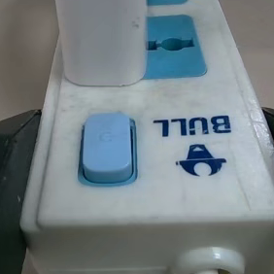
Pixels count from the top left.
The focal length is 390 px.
The switch at pixel column 107, row 145 is roughly 0.012 m across.
